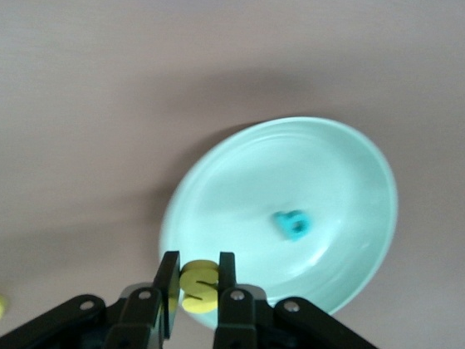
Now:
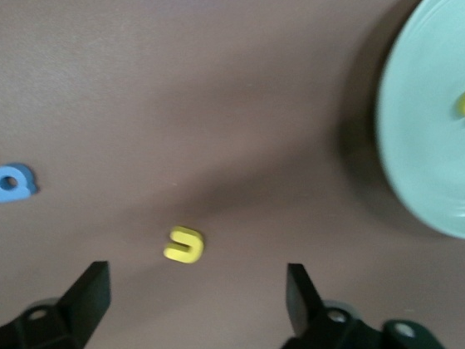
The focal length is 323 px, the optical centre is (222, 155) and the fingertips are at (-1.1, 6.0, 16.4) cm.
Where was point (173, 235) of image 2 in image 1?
out of view
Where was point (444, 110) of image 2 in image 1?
[256, 221]
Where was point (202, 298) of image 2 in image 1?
out of view
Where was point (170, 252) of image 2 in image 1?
out of view
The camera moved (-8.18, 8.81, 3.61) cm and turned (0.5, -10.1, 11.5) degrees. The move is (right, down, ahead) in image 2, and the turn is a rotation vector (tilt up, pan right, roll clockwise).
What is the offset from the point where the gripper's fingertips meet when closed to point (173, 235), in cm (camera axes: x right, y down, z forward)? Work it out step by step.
Match in image 1: out of view, so can't triangulate
Estimated depth: about 23.1 cm
Right of the camera = (x - centre x) * depth / focal length = (173 - 222) * 23.1 / 323 = -3.5 cm
Down from the camera = (y - centre y) * depth / focal length = (235 - 155) * 23.1 / 323 = 5.7 cm
From the fingertips = (right, down, depth) - fingertips = (-3.5, 5.7, 23.1) - (-1.1, 6.0, 16.4) = (-2.4, -0.3, 6.7) cm
Between the fingers? no
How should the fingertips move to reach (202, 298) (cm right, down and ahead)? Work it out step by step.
Match in image 1: out of view, so can't triangulate
Estimated depth: about 25.4 cm
Right of the camera: about -1.6 cm
Down from the camera: about 11.4 cm
From the fingertips = (right, down, depth) - fingertips = (-1.6, 11.4, 25.4) - (-1.1, 6.0, 16.4) = (-0.5, 5.4, 9.0) cm
Between the fingers? no
